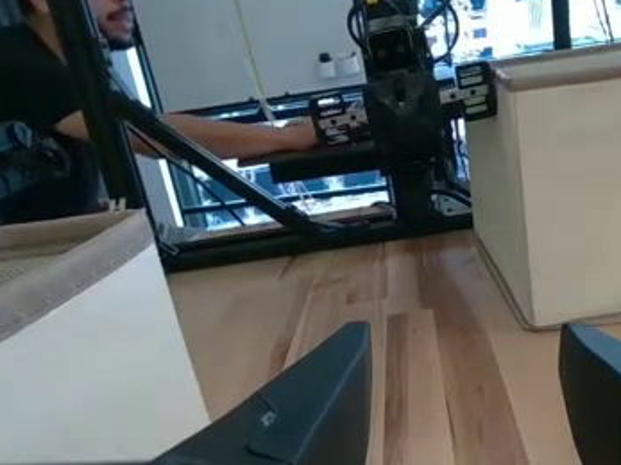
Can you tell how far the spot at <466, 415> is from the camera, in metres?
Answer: 0.382 meters
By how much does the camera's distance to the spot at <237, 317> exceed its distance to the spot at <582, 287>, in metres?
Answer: 0.194 meters
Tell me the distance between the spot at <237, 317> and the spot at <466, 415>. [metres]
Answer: 0.318 meters
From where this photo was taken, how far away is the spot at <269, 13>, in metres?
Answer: 3.495 meters
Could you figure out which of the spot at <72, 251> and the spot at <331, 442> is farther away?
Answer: The spot at <72, 251>
